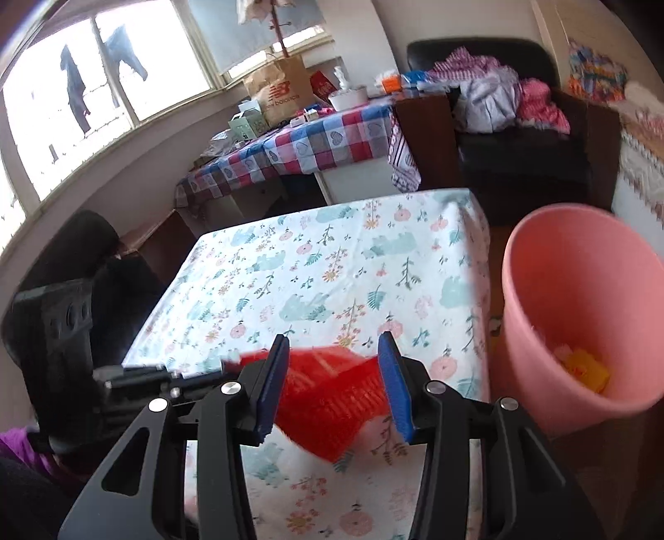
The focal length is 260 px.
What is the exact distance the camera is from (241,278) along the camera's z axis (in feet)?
1.20

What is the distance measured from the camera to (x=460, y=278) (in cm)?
22.3

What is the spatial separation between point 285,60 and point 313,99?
0.963ft

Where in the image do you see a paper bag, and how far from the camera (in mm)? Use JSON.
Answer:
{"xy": [282, 91], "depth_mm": 1076}

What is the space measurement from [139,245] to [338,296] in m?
0.63

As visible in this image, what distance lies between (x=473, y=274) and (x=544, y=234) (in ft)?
0.33

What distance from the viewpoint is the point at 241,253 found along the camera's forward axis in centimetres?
42.2

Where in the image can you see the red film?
[328, 398]

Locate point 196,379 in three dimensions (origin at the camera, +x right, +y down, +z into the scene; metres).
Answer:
(-0.092, 0.071, 0.144)

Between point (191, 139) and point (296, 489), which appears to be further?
point (191, 139)

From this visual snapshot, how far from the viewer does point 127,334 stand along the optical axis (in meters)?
0.62

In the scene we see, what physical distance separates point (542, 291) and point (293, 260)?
331 millimetres

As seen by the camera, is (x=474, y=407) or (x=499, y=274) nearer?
(x=474, y=407)

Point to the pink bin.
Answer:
(580, 312)

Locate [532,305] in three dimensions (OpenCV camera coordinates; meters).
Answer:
(0.239, 0.038, 0.236)

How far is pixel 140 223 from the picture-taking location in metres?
1.13

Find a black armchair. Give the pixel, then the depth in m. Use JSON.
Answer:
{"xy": [518, 137], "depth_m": 0.644}

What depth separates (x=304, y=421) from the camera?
0.443 ft

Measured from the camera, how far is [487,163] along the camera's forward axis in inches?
27.58

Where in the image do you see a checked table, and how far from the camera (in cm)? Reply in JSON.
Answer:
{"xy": [324, 137], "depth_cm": 89.5}

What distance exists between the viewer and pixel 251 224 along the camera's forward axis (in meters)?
0.46

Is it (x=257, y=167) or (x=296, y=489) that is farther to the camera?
(x=257, y=167)
